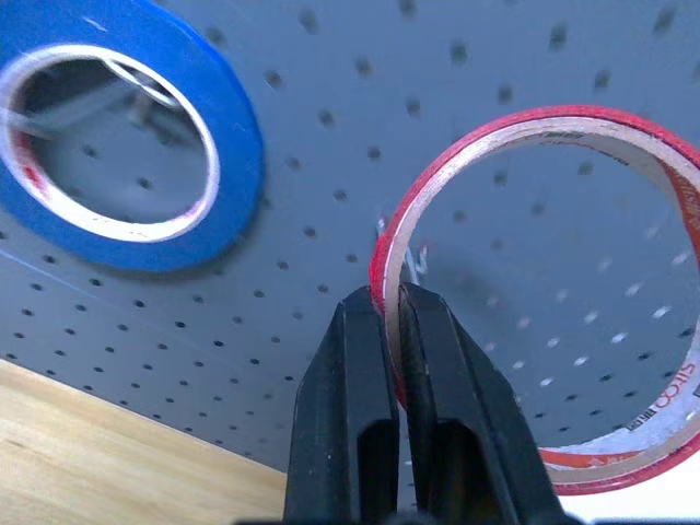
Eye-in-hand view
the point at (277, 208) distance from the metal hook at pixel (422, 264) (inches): 2.7
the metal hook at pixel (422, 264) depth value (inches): 7.7
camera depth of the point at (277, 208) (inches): 7.2
